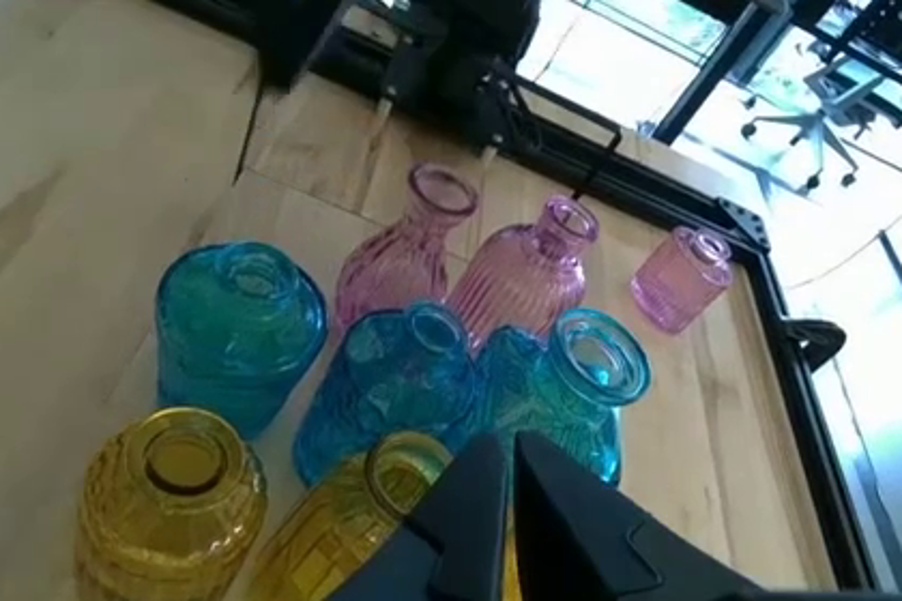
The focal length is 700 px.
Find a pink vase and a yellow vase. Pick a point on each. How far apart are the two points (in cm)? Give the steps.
Pink vase: pixel (391, 277), depth ≈ 36.5 cm
Yellow vase: pixel (172, 503), depth ≈ 21.3 cm
Gap in the image plane ≈ 10.1 cm
Depth gap = 36.5 − 21.3 = 15.2 cm
Distance = √(gap in the image plane² + depth gap²) = √(10.1² + 15.2²) = 18.2 cm
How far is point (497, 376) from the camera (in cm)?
29.6
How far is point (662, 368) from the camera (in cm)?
58.3
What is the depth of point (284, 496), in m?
0.328
